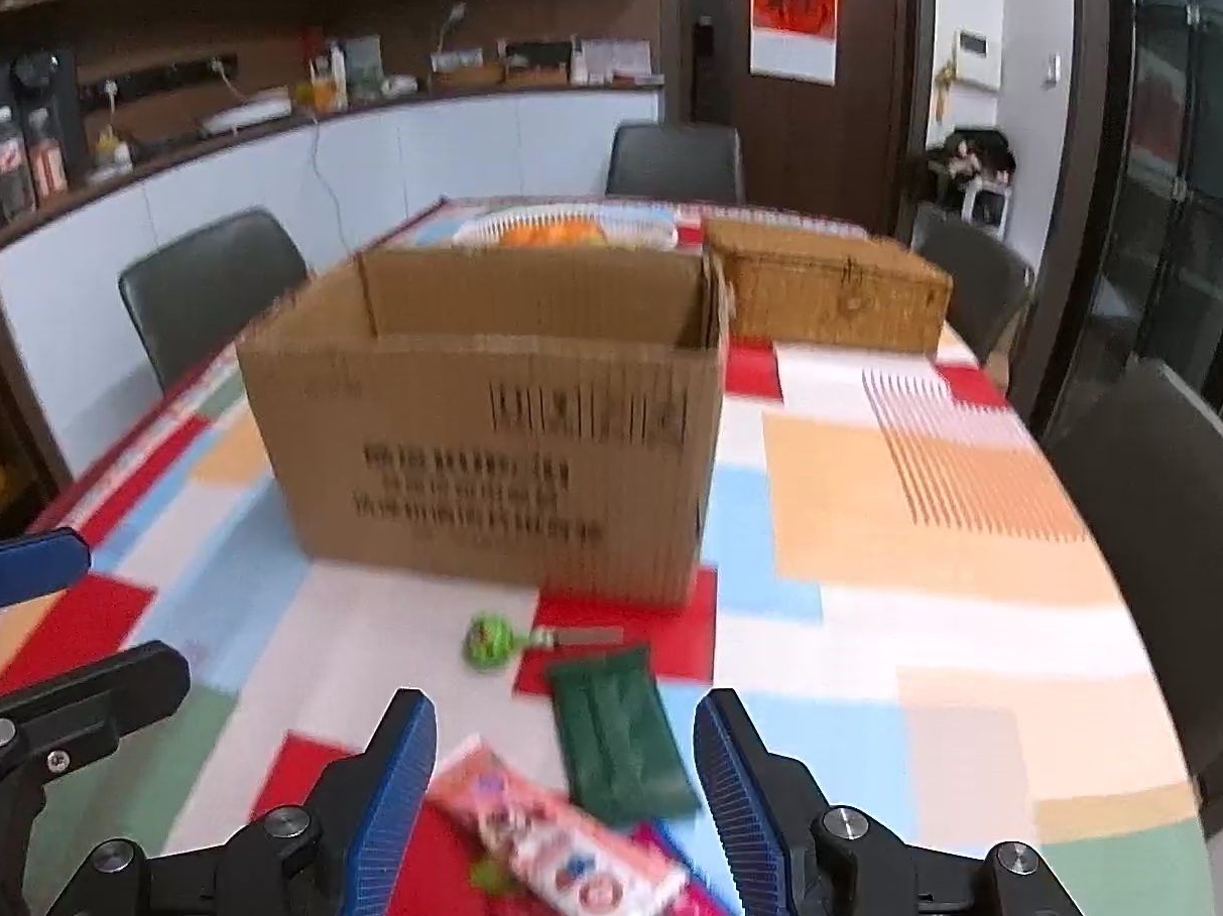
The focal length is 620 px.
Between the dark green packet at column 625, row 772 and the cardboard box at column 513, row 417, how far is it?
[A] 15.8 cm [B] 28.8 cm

A

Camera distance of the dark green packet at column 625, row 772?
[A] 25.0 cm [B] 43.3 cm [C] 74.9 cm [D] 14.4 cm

A

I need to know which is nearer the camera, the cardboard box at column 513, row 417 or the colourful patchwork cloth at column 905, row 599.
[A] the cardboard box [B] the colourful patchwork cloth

A

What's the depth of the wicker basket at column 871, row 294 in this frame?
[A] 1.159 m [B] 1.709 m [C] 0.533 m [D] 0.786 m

C

